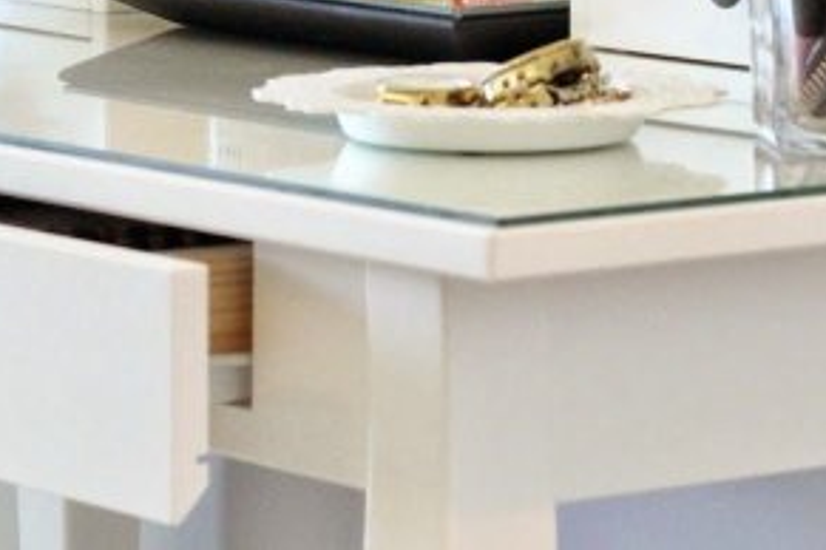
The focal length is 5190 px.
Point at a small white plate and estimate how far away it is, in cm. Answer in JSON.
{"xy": [483, 123], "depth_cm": 218.4}
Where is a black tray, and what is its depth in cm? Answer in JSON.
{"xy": [319, 9], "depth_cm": 250.1}
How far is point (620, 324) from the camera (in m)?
2.12
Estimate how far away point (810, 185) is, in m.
2.11
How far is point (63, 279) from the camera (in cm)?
216.5
